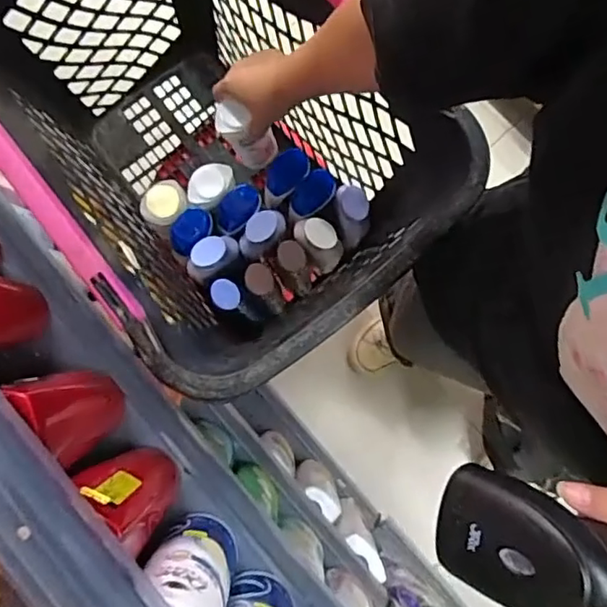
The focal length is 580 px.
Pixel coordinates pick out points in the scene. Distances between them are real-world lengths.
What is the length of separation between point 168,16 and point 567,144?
2.410 ft

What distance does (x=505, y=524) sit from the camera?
33.5 centimetres

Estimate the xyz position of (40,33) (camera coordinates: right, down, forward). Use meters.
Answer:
(-0.342, -0.352, 0.703)

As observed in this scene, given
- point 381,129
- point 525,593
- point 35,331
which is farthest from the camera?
point 381,129

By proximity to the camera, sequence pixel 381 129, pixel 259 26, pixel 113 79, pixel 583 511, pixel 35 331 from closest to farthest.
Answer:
pixel 583 511
pixel 35 331
pixel 381 129
pixel 259 26
pixel 113 79

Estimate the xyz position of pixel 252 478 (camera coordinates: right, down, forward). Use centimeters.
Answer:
(-7.3, 24.2, 86.3)

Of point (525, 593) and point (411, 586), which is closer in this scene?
point (525, 593)

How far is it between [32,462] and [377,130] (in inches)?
19.97

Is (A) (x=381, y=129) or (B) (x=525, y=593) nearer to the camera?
(B) (x=525, y=593)

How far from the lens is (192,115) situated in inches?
37.82

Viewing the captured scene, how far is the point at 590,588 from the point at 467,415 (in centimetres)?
115.1

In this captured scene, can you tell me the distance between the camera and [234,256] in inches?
30.12

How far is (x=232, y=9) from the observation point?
753mm

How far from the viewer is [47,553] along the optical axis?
0.947 feet

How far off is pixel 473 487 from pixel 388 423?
40.79 inches

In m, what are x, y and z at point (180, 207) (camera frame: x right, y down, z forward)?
(-0.165, -0.133, 0.757)

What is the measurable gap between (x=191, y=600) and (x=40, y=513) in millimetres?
183

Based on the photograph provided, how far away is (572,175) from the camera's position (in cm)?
30.3

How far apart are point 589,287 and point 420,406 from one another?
1136 millimetres

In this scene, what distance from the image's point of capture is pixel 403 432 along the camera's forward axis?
136.9cm

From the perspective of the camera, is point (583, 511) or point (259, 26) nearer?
point (583, 511)

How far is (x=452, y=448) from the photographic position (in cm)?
140.2

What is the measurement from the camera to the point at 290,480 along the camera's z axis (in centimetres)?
100.0
